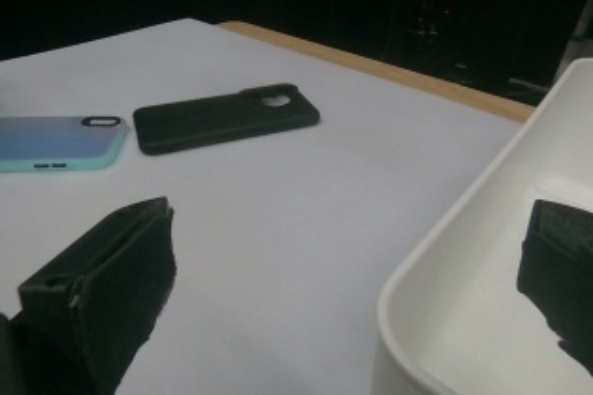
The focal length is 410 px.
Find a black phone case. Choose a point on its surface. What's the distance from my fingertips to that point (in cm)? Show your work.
Where the fingertips would meet: pixel (336, 220), depth ≈ 11.2 cm
Black phone case: pixel (223, 117), depth ≈ 37.3 cm
Forward = object depth - fingertip depth = 37.3 - 11.2 = 26.1 cm
Right of the fingertips ≈ -8.3 cm
Down from the fingertips ≈ -7.8 cm
Straight-line distance = √(forward² + right² + down²) = √(26.1² + (-8.3)² + (-7.8)²) = 28.5 cm
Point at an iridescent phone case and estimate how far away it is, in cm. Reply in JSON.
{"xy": [17, 143], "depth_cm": 34.0}
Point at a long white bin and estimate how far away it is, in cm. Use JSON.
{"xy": [441, 245], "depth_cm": 13.8}
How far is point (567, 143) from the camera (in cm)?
29.6
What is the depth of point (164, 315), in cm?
21.7
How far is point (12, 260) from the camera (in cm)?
24.5
